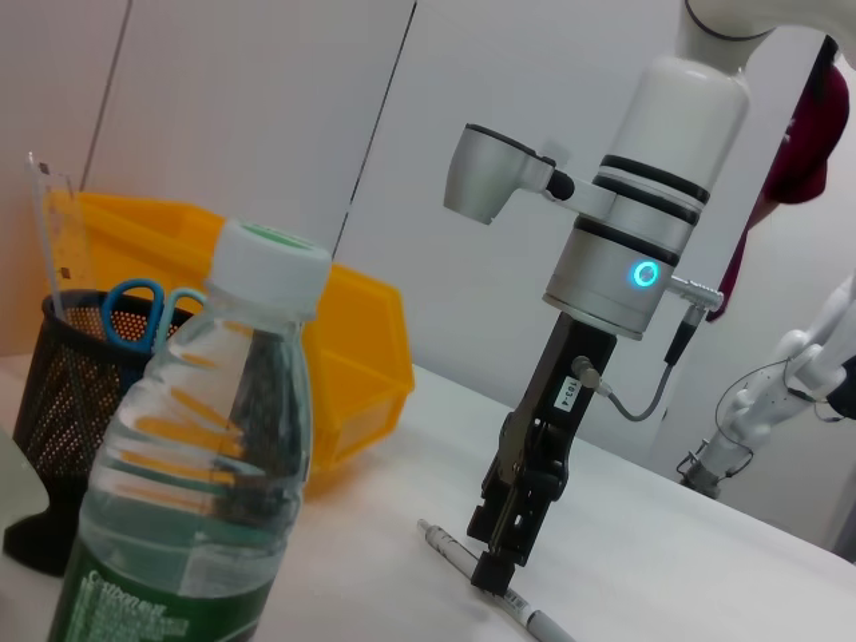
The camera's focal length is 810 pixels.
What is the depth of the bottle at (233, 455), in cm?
22.2
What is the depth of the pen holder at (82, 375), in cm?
35.8
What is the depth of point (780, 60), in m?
0.797
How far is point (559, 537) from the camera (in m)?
0.563
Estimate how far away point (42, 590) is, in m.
0.333
